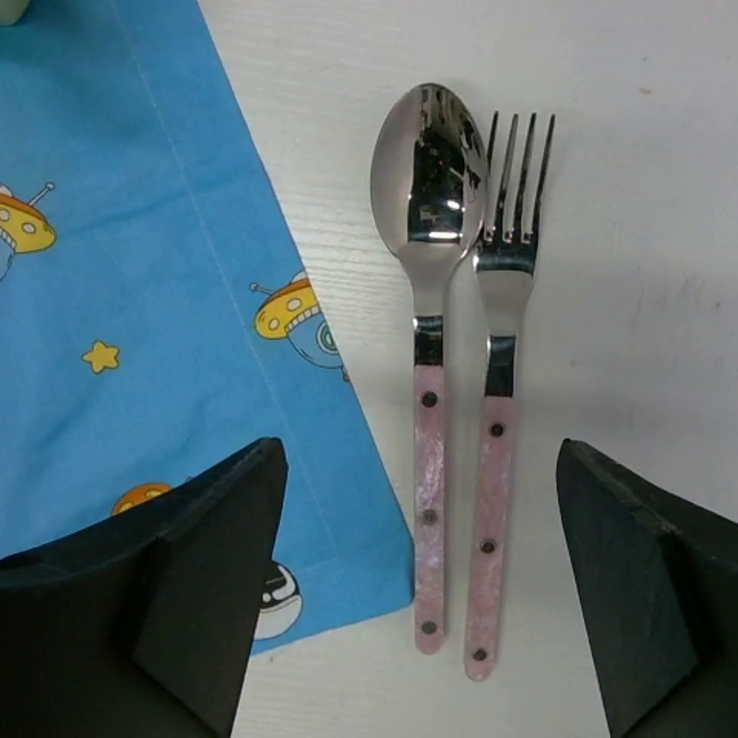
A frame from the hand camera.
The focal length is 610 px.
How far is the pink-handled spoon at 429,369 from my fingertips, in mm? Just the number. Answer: 81
